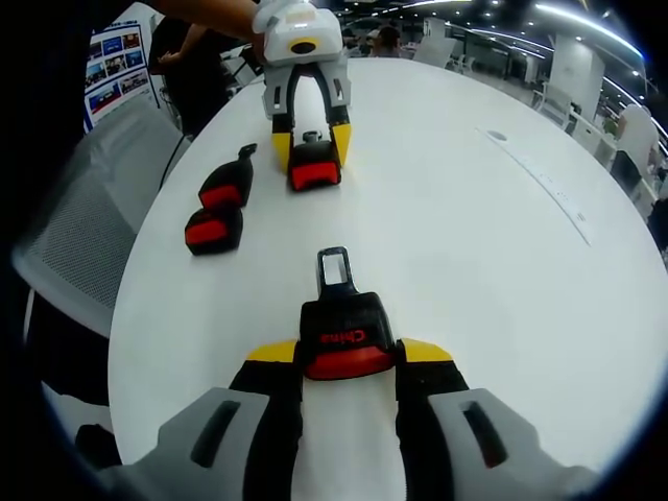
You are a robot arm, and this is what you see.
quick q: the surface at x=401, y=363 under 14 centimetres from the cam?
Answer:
yes
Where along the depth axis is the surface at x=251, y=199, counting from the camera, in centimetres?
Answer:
23 centimetres
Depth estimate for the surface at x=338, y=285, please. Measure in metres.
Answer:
0.14 metres
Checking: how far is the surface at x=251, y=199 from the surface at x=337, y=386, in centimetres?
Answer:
20 centimetres
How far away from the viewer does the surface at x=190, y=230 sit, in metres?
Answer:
0.16 metres
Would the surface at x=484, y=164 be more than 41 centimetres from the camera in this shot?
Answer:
no
